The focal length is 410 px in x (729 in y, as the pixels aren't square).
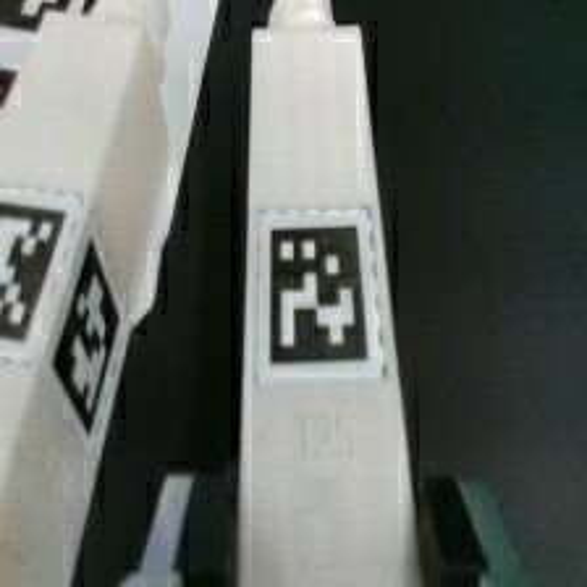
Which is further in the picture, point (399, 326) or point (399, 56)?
point (399, 56)

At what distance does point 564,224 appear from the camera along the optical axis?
0.134 metres

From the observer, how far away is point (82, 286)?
0.097m

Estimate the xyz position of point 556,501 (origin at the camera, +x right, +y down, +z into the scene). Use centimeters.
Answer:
(6.5, 3.0, 10.4)

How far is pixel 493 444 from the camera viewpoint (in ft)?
0.358

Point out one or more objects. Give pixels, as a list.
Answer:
- white desk leg (315, 289)

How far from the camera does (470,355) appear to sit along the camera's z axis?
0.118 m

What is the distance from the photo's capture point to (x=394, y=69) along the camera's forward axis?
0.523ft

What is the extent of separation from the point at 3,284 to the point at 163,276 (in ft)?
0.144

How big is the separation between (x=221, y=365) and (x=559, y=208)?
0.368ft

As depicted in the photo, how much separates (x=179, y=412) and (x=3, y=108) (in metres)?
0.064

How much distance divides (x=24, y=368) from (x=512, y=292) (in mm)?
127

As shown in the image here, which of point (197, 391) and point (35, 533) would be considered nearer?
point (35, 533)

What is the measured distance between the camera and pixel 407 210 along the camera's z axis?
0.446 ft

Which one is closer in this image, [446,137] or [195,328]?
[195,328]

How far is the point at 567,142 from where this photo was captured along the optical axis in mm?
146

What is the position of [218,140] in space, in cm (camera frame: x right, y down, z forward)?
(-2.8, -3.0, 14.7)

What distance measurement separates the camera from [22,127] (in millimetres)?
106
